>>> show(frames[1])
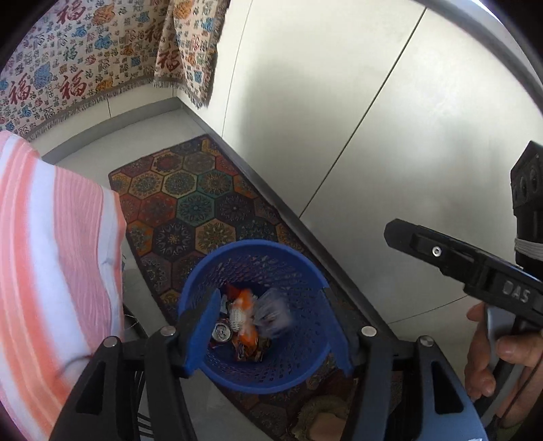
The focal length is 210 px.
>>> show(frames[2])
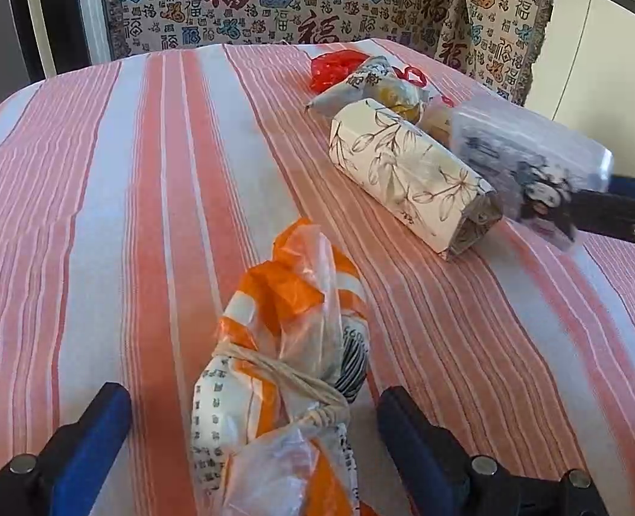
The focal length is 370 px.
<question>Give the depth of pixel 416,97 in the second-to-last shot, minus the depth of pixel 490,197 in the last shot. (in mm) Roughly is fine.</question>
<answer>68 millimeters</answer>
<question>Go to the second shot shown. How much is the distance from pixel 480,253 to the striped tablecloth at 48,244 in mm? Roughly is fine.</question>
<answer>211 millimeters</answer>
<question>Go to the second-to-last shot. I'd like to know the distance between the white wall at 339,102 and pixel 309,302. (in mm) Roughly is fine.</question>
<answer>393 millimeters</answer>
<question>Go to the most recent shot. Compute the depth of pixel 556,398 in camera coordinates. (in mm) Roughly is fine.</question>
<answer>126 millimeters</answer>
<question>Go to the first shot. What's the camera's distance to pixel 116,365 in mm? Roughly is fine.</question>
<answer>49 millimeters</answer>
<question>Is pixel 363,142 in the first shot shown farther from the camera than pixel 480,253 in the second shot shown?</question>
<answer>yes</answer>
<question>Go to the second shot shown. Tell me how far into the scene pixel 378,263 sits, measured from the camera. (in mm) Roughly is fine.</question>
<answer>160 millimeters</answer>
